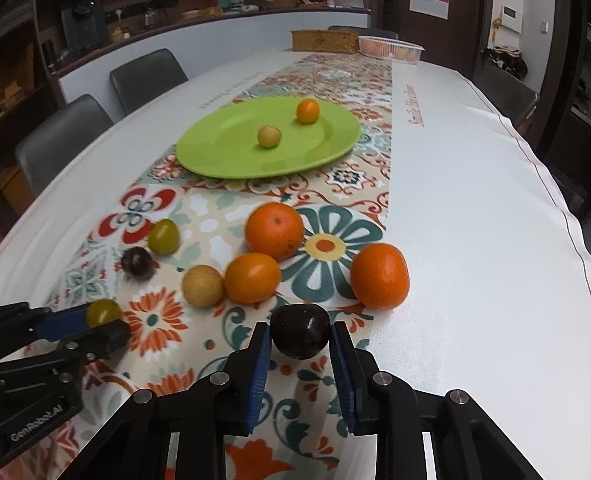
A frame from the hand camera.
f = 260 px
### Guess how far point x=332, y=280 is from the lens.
About 17.0 centimetres.

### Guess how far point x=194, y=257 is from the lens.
About 19.0 centimetres.

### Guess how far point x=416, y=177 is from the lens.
About 24.4 centimetres.

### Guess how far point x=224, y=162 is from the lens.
About 26.0 centimetres.

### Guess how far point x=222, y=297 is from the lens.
About 16.6 centimetres.

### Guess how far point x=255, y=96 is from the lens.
About 43.3 centimetres.

